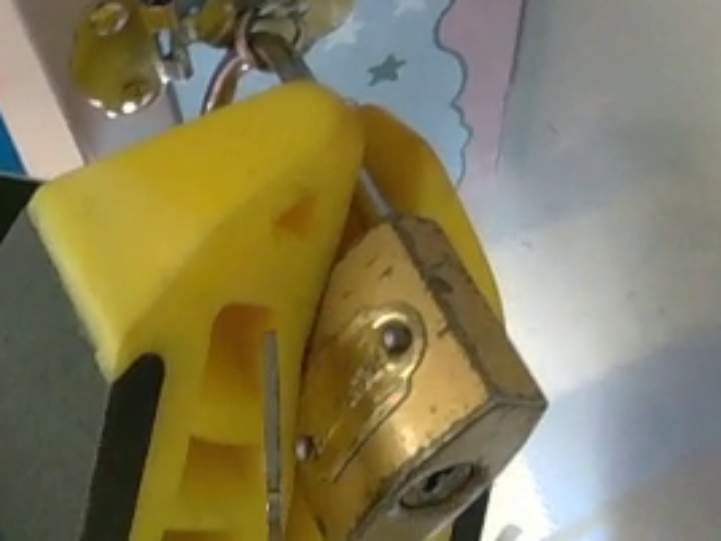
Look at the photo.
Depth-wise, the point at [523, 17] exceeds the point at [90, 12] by 53 mm.
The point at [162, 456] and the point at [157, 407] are 5 mm apart.
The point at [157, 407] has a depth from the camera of 108 mm.
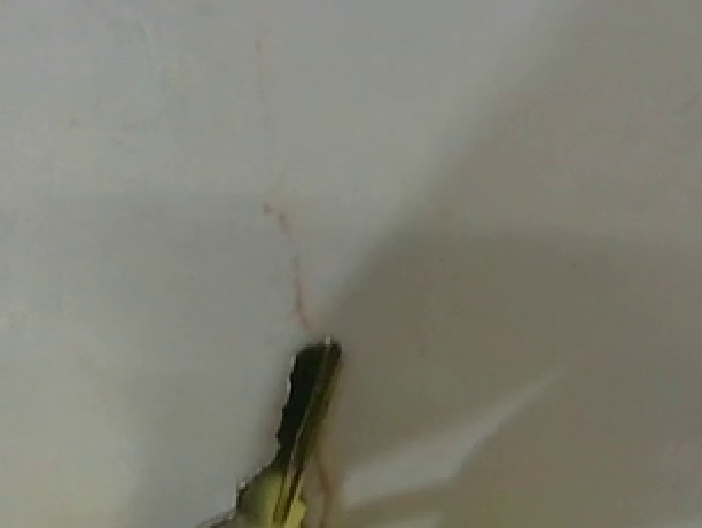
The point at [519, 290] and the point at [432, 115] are 19 mm apart.
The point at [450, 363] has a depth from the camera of 90 mm.
